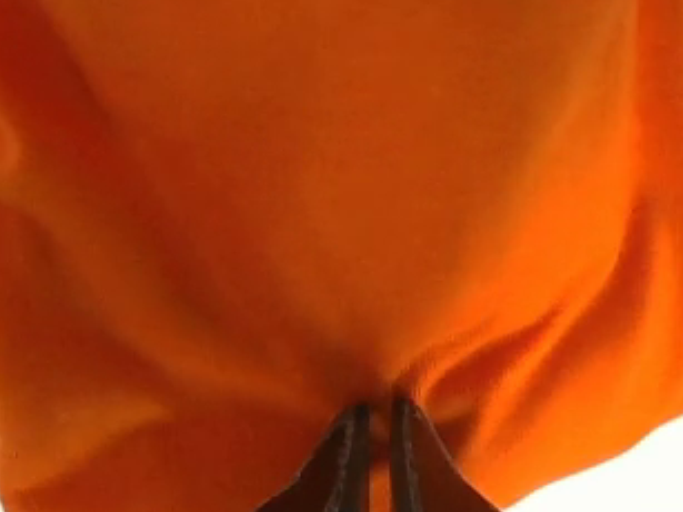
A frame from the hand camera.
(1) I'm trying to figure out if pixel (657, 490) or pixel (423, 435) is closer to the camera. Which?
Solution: pixel (423, 435)
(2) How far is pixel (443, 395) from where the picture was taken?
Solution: 14.4 centimetres
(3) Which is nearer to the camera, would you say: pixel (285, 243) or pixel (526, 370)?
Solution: pixel (285, 243)
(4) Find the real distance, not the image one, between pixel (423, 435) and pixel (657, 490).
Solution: 12.6 centimetres
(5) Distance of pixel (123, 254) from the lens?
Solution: 12.2 centimetres
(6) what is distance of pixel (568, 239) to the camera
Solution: 14.2 centimetres
